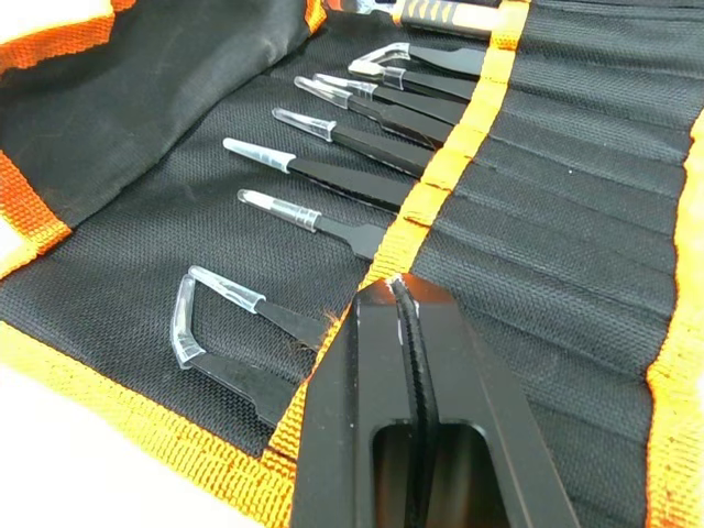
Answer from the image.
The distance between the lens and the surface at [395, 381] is 6.2 centimetres.
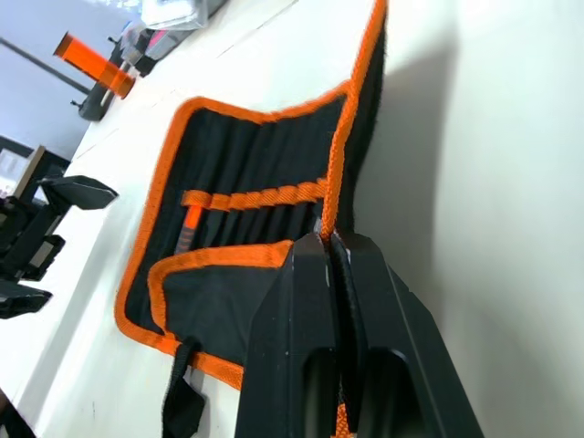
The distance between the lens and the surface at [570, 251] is 10.1 centimetres.
